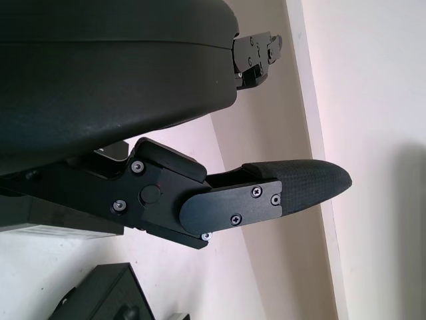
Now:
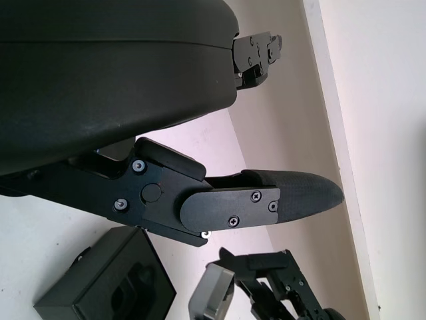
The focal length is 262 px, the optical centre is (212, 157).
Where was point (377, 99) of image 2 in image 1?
[356, 128]
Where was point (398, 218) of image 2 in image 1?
[371, 240]
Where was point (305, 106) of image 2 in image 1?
[290, 131]
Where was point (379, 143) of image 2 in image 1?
[356, 169]
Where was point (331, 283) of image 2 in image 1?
[306, 300]
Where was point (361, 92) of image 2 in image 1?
[342, 121]
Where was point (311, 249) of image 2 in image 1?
[288, 267]
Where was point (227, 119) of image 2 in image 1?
[213, 138]
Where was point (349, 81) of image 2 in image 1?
[331, 110]
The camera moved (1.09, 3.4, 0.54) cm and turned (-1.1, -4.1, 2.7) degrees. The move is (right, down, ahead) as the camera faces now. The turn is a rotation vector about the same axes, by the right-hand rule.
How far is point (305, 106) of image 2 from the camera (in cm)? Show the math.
In image 1: (290, 131)
Lens distortion: small
Without the rotation = (290, 131) rotated by (1.1, 4.1, -2.7) degrees = (310, 121)
Shift in y = 121 − 106 = 15 px
Pixels from centre = 121 − 157 = -36 px
Depth = (focal length × move down − pixels from centre × move ahead) ÷ shift = (262 × 3.4 − (-36) × 0.54) ÷ 15 = (890.8 − (-19.44)) ÷ 15 = 910.24 ÷ 15 = 60.7 cm
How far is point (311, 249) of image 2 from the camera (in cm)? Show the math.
In image 1: (288, 267)
Lens distortion: small
Without the rotation = (288, 267) rotated by (1.1, 4.1, -2.7) degrees = (313, 260)
Shift in y = 260 − 249 = 11 px
Pixels from centre = 260 − 157 = 103 px
Depth = (focal length × move down − pixels from centre × move ahead) ÷ shift = (262 × 3.4 − 103 × 0.54) ÷ 11 = (890.8 − 55.62) ÷ 11 = 835.18 ÷ 11 = 75.9 cm
